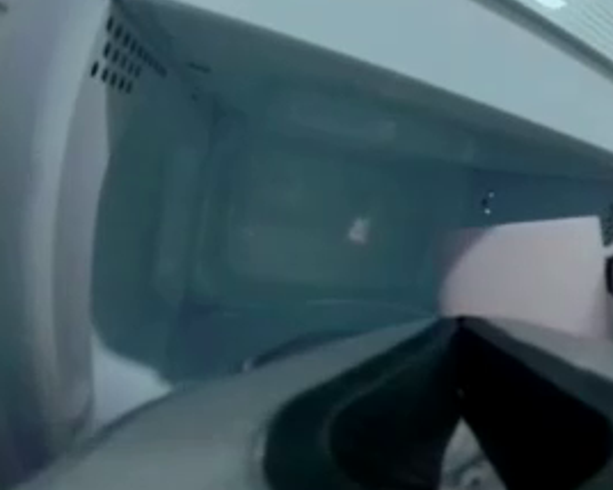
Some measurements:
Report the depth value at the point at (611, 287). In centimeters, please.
11.2 cm.
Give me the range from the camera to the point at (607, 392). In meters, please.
0.053 m.
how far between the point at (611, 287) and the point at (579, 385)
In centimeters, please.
9.0 cm.
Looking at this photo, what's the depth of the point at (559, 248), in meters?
0.110 m.
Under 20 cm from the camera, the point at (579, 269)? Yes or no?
Yes.
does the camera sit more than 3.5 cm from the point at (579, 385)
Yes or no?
Yes.
